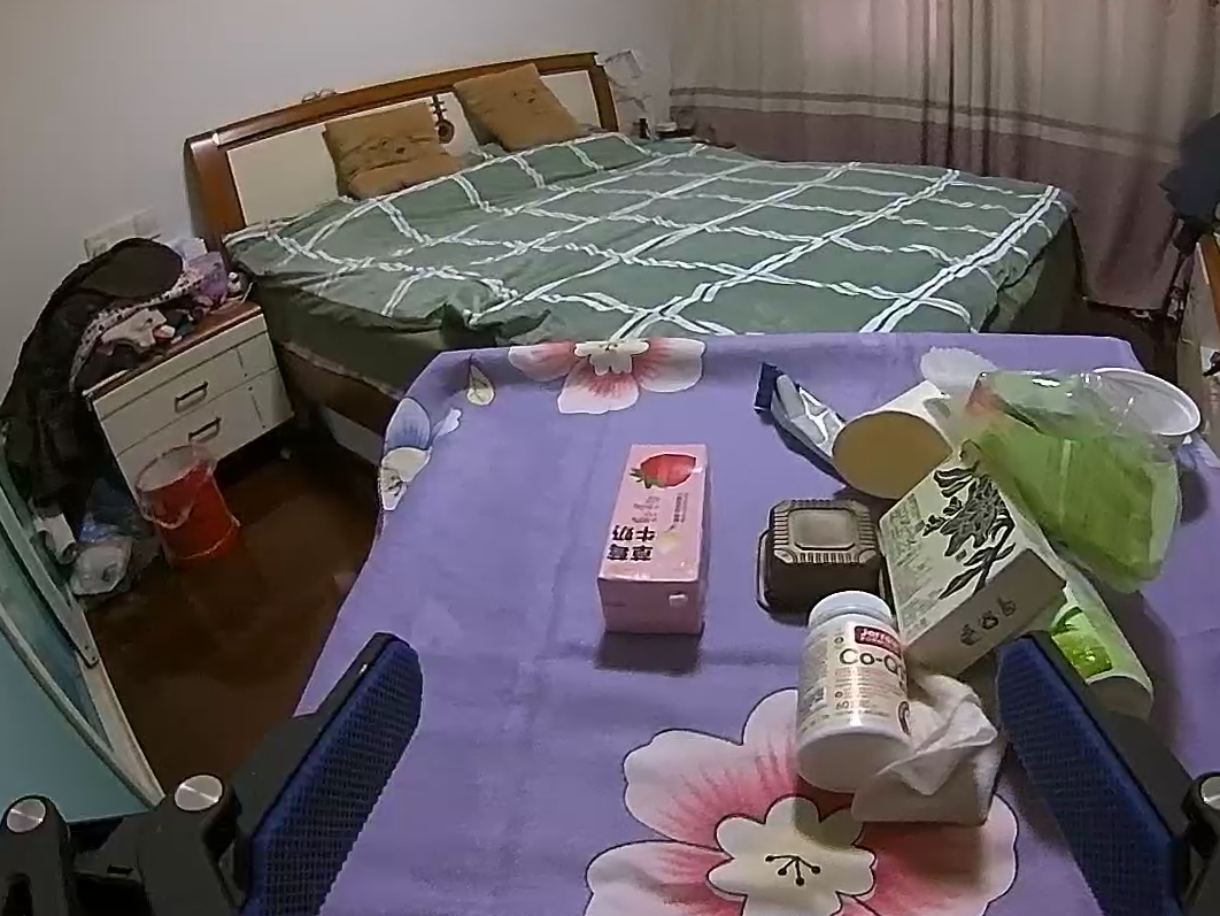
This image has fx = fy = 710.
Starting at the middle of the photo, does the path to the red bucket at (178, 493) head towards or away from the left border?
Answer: Towards
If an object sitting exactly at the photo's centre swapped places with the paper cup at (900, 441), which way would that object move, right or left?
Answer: Right
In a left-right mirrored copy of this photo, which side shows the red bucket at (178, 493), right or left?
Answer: Right
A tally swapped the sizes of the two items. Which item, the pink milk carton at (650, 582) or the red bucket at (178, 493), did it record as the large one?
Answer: The pink milk carton
